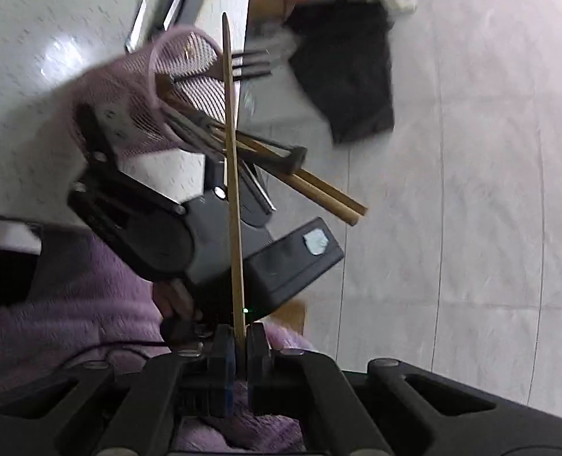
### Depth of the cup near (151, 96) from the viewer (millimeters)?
Approx. 226 mm

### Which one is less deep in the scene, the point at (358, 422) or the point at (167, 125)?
The point at (358, 422)

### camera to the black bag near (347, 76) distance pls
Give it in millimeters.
Approx. 1291 mm

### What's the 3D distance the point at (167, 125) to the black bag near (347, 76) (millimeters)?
Approx. 1166 mm

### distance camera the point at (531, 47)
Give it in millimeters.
Approx. 1054 mm

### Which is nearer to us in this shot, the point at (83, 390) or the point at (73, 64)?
The point at (83, 390)

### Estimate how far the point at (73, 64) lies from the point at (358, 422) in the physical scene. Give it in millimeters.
Approx. 308 mm

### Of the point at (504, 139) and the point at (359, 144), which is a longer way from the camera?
The point at (359, 144)

